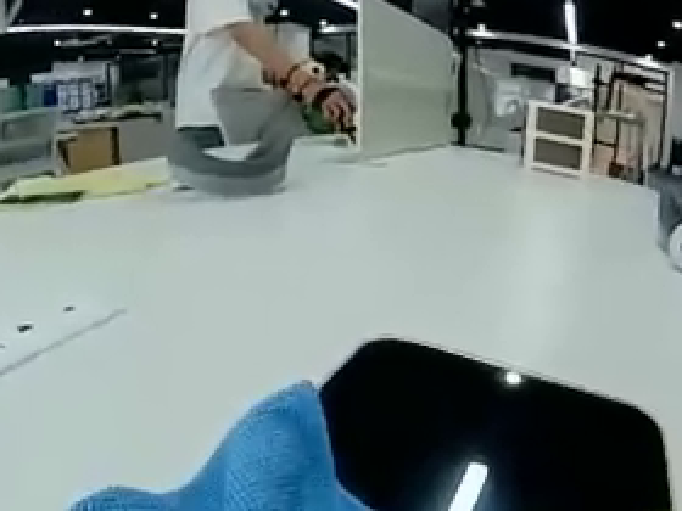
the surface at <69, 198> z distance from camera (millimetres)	654
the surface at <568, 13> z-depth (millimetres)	5471
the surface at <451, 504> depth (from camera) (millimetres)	153
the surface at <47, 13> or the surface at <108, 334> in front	surface at <108, 334>
